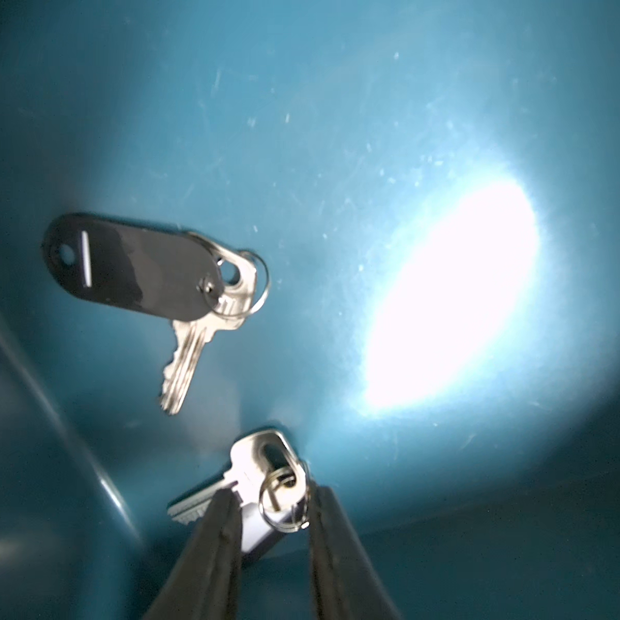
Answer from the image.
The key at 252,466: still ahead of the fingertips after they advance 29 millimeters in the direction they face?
no
